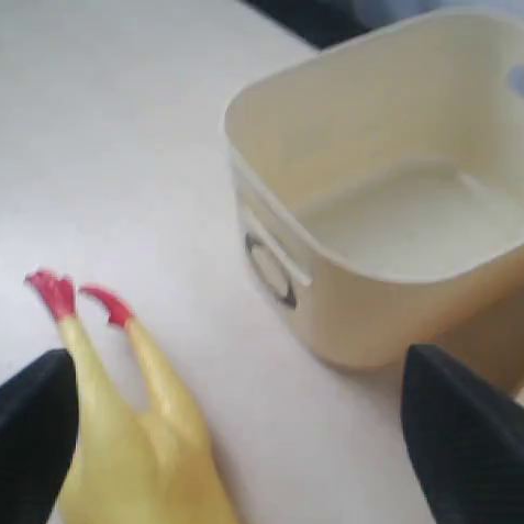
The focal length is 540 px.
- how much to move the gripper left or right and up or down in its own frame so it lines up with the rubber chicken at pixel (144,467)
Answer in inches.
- left: 1.8in and down: 4.7in
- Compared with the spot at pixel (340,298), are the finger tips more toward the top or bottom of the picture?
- bottom
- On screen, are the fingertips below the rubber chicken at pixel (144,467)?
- no
